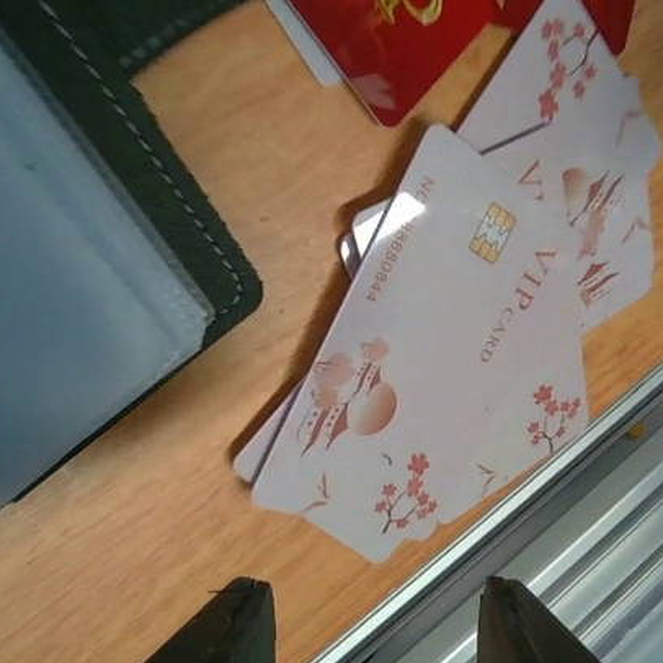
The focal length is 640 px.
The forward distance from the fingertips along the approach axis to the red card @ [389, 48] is 6.0 centimeters.
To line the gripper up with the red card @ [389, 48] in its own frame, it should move 0.2 centimeters to the right and 7.7 centimeters up.
